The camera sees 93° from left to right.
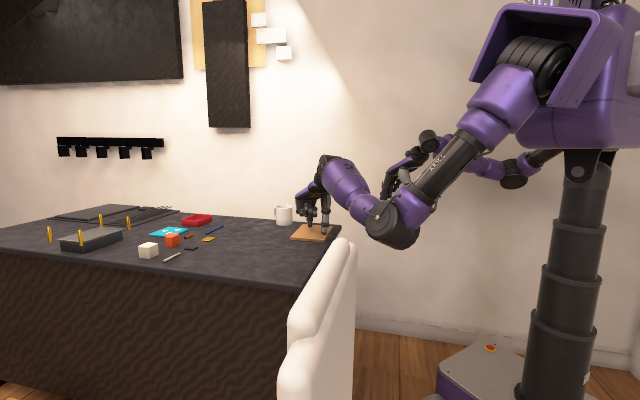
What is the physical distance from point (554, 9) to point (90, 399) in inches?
80.56

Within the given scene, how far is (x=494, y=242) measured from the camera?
65.43 inches

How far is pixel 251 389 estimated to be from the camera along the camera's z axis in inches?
42.68

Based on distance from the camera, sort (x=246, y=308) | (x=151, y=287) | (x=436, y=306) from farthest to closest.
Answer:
(x=436, y=306) → (x=151, y=287) → (x=246, y=308)

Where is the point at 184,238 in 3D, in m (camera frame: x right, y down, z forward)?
(-0.602, 0.171, 1.344)

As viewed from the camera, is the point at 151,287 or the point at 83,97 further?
the point at 83,97

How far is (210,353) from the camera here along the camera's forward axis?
3.603 feet

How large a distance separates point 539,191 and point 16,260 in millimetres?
2429

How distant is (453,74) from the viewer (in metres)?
1.558

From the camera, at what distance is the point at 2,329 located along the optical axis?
1.360 metres

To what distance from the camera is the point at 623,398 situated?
4.705ft

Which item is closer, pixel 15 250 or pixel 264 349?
pixel 264 349

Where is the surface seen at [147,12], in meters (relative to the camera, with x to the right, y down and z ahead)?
(-1.044, -1.135, 1.831)

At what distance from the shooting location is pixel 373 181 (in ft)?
5.764

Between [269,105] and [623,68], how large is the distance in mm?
1530

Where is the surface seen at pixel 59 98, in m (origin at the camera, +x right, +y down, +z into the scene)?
(-1.878, -0.732, 2.180)

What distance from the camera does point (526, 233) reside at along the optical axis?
1615 millimetres

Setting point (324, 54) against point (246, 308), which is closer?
point (246, 308)

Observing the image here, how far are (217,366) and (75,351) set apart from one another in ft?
2.217

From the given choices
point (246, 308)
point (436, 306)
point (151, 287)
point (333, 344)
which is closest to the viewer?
point (333, 344)

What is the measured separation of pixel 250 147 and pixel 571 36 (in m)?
1.576

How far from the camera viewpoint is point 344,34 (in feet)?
5.401

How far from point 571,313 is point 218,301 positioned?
1.130 metres
